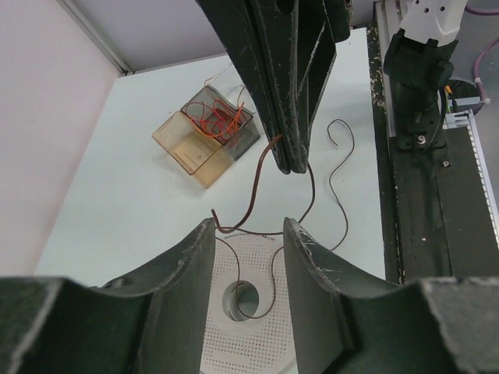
- TCP advance needed to reach the white spool: 10 mm
